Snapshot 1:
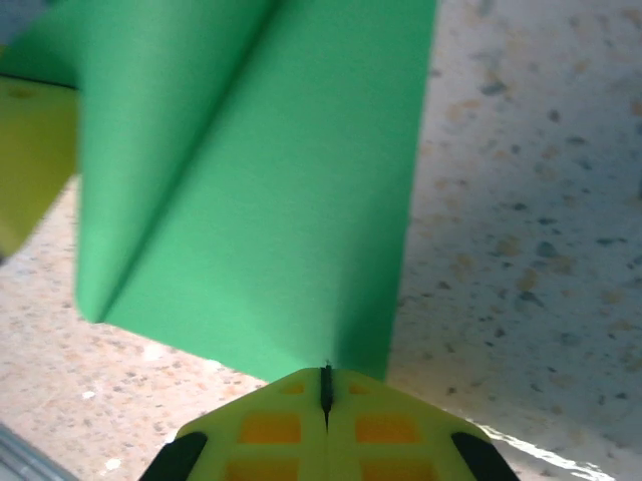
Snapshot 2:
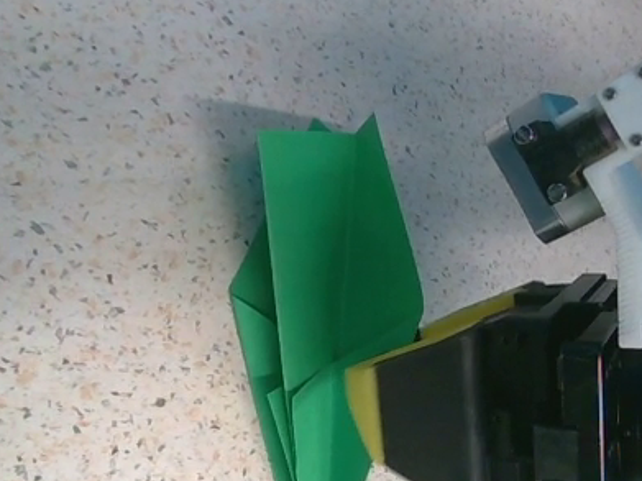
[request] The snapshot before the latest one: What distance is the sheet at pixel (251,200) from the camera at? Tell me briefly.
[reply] It's 9.0 cm away.
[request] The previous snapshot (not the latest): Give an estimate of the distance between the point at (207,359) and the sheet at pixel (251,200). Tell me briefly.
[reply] The distance is about 6.0 cm.
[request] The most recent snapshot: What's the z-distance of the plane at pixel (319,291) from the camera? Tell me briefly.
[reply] It's roughly 26.2 cm from the lens.
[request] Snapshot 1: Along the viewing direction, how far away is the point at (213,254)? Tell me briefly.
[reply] Looks like 10.2 cm.
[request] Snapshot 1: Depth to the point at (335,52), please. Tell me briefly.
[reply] Approximately 6.9 cm.
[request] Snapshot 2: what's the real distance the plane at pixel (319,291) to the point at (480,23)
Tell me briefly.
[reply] About 22.4 cm.
